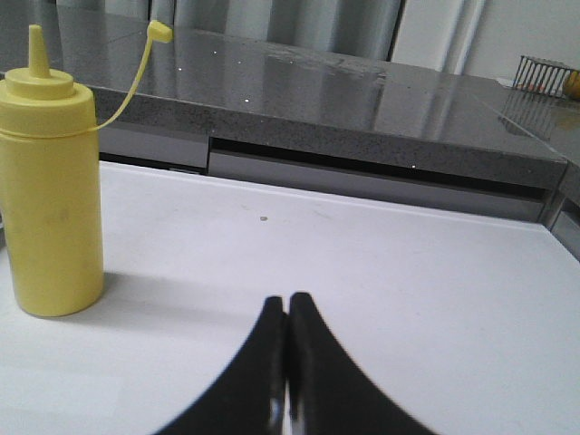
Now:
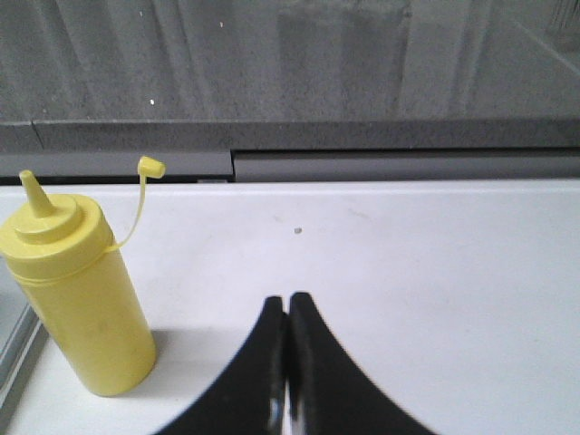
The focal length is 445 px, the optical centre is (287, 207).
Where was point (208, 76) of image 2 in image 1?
[198, 78]
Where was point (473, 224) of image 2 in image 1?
[429, 237]
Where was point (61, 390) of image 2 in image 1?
out of view
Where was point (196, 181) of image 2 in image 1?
[168, 168]
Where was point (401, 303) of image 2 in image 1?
[357, 285]
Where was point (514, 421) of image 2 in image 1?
[461, 390]
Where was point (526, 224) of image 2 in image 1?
[477, 244]
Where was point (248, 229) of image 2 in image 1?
[215, 210]
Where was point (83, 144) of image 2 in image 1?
hidden
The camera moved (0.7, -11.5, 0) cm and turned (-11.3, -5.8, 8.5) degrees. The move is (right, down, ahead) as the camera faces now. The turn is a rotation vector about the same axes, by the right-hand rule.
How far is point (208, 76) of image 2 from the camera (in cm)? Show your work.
In image 1: (198, 78)
Lens distortion: small
Without the rotation = (198, 78) rotated by (11.3, 5.8, -8.5) degrees = (213, -8)
Shift in y = -8 - 76 = -84 px
Pixels from centre = -8 - 207 = -215 px
Depth = (focal length * move down - pixels from centre * move ahead) / shift = (445 * (-11.5) - (-215) * 0) / (-84) = (-5117.5 - 0) / (-84) = -5117.5 / (-84) = 60.9 cm
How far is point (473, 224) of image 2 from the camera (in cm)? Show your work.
In image 1: (429, 237)
Lens distortion: small
Without the rotation = (429, 237) rotated by (11.3, 5.8, -8.5) degrees = (479, 123)
Shift in y = 123 - 224 = -101 px
Pixels from centre = 123 - 207 = -84 px
Depth = (focal length * move down - pixels from centre * move ahead) / shift = (445 * (-11.5) - (-84) * 0) / (-101) = (-5117.5 - 0) / (-101) = -5117.5 / (-101) = 50.7 cm
